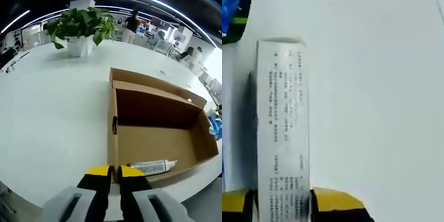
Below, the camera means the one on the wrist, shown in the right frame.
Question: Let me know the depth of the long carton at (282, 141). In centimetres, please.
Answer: Somewhere near 10.4 centimetres.

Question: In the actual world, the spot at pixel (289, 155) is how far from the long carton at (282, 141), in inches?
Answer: 0.3 inches or so.

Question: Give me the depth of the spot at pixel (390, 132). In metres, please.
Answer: I'd estimate 0.207 metres.

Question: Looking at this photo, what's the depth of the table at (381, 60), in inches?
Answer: 8.3 inches from the camera.

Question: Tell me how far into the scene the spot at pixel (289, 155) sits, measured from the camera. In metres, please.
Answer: Close to 0.105 metres.

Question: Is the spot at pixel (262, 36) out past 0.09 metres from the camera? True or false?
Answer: true

